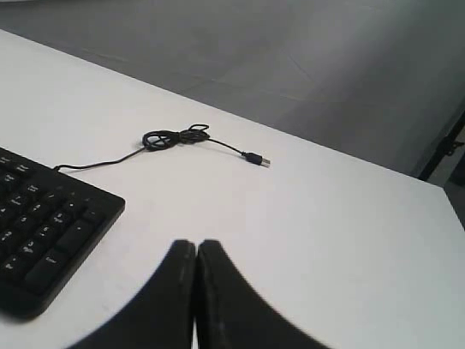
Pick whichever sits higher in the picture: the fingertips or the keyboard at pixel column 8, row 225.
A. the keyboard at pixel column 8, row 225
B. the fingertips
A.
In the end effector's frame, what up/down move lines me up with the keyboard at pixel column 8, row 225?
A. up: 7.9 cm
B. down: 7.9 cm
B.
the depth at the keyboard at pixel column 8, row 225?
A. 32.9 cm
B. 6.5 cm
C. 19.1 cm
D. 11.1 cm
A.
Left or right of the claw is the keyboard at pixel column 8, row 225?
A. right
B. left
B.
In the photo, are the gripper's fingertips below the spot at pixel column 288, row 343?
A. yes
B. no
B.
